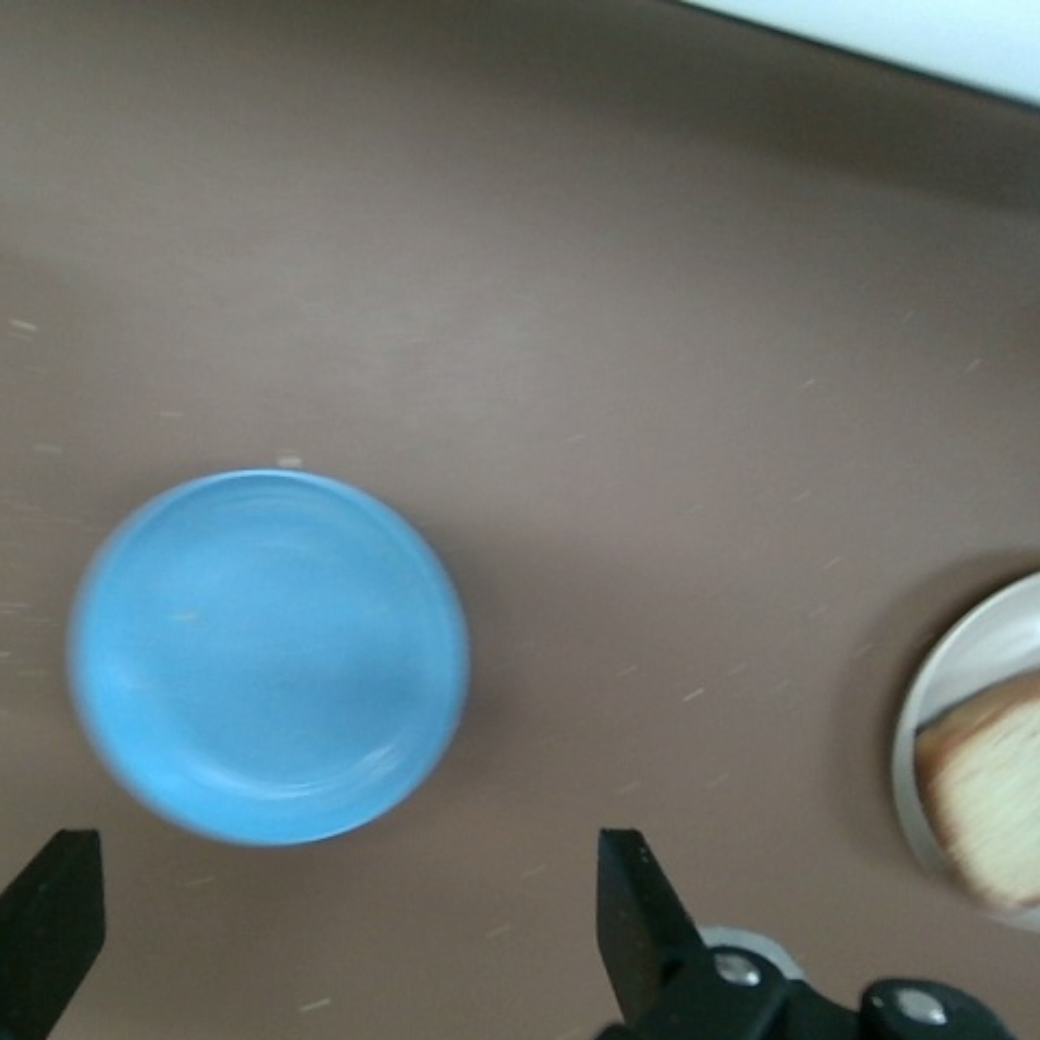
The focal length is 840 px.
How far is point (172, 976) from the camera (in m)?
0.48
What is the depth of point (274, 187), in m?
0.43
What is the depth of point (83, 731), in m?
0.46
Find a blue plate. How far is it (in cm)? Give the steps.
Pixel: (271, 629)
Edge pixels: (268, 471), (268, 843)
Size in pixels = 843 - 471 = 372 px
Physical size: about 19.9 cm
Distance from the camera = focal length * physical size / size in pixels = 840 * 19.9 / 372 = 44.9 cm
